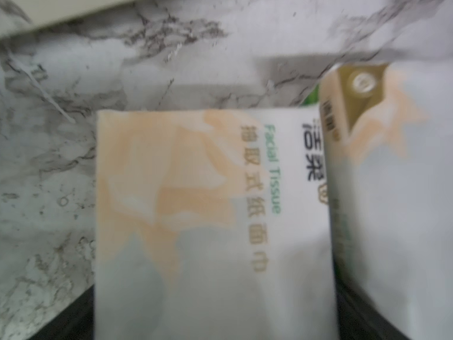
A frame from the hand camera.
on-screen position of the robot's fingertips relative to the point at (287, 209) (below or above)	below
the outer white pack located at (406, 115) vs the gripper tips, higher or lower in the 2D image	higher
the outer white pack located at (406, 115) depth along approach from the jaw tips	0.6 cm
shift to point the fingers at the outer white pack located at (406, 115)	right 6.6 cm, up 7.2 cm
